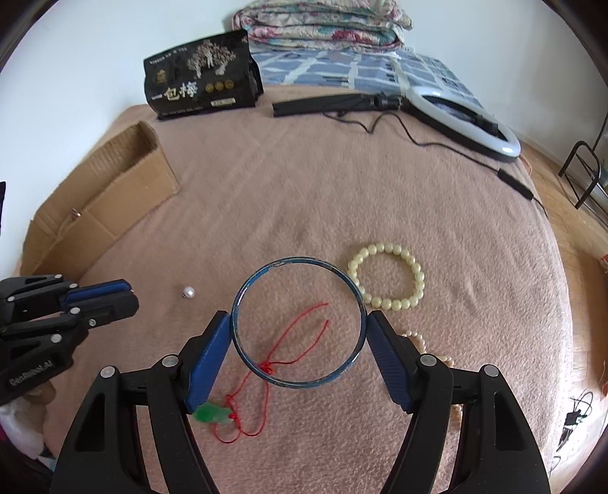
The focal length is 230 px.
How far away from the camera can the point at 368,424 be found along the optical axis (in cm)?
11.8

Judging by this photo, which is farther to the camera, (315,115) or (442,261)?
(315,115)

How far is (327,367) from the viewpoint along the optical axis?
0.141m

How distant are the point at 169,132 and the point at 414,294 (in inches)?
17.54

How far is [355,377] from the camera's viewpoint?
13.6 centimetres

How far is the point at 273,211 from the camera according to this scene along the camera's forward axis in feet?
0.700

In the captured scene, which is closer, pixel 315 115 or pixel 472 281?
pixel 472 281

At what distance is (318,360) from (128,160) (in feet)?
1.286

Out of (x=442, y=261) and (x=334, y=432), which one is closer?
(x=334, y=432)

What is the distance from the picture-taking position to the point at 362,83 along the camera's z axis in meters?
0.430

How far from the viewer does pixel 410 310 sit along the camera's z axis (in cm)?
15.6

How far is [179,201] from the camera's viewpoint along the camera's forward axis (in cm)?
23.2

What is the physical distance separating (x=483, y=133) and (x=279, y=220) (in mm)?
336

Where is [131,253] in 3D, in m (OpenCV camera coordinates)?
(-0.177, 0.001, 0.201)

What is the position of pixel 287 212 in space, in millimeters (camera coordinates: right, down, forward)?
(-11, -37, 211)

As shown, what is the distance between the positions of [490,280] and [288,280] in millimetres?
183

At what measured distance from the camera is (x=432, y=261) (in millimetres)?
174

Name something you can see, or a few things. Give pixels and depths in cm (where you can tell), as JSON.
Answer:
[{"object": "blue bangle", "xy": [298, 266]}, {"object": "green jade pendant", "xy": [213, 414], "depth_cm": 12.5}, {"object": "cream bead bracelet", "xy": [387, 275]}, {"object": "pearl bracelet", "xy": [418, 342]}, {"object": "ring light", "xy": [463, 113]}]
